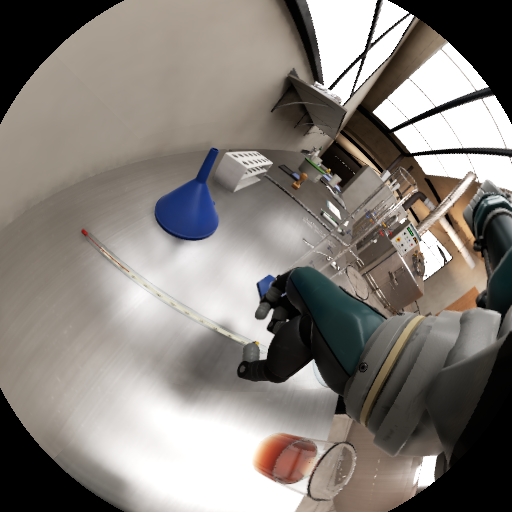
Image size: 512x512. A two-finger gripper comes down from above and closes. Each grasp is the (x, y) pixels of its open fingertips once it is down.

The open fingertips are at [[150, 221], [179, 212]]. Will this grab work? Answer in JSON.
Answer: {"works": false, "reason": "finger_hits_object"}

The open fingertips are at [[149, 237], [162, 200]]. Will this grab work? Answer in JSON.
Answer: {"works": false, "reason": "slips"}

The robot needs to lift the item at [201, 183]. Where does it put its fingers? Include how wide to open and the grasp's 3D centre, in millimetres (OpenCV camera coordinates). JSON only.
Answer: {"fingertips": [[191, 164], [218, 175]], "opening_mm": 41, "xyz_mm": [-69, -116, 208]}

